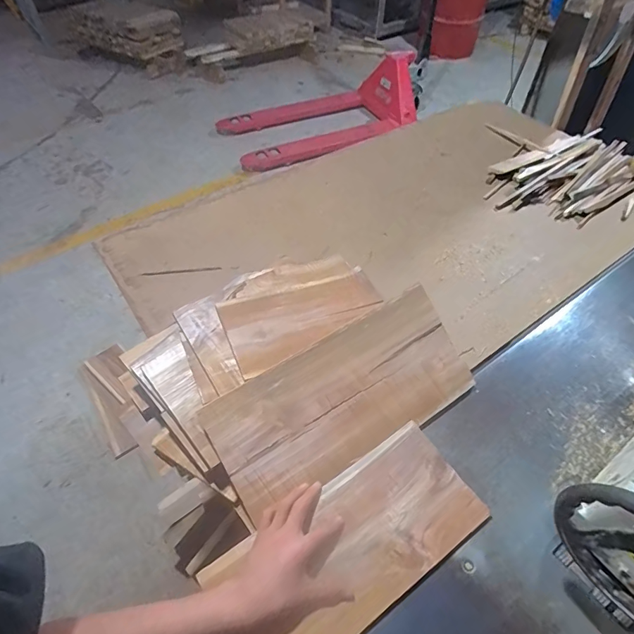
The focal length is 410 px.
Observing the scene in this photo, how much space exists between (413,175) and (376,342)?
722mm

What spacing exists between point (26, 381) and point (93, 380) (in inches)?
10.89

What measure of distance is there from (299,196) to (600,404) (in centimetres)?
83.8

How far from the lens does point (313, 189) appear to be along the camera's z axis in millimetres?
1149

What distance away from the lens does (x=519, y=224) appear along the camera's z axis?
1.07 m

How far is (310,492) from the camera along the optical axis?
601 mm

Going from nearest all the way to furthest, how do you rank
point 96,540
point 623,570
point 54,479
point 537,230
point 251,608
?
point 251,608 → point 623,570 → point 537,230 → point 96,540 → point 54,479

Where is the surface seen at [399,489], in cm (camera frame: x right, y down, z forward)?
(12.6, 26.3, 62.3)

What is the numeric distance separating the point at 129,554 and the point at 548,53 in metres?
2.29

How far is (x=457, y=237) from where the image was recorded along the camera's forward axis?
1.05 meters

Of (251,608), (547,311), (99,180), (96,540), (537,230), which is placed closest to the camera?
(251,608)

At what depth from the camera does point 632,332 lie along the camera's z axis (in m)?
0.83

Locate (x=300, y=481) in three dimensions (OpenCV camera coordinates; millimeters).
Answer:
(-25, 249, 617)

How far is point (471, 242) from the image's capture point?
1.03 meters

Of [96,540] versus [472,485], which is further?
[96,540]

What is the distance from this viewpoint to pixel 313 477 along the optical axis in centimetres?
62.3

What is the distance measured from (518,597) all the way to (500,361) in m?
0.39

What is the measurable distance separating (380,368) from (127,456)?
119.2cm

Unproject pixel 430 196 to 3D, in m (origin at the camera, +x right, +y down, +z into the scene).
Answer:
(0.320, -0.342, 1.157)

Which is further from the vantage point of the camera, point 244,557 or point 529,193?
point 529,193

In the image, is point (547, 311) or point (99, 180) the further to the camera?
point (99, 180)

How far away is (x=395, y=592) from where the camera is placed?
551mm

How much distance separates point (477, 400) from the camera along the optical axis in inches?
29.27
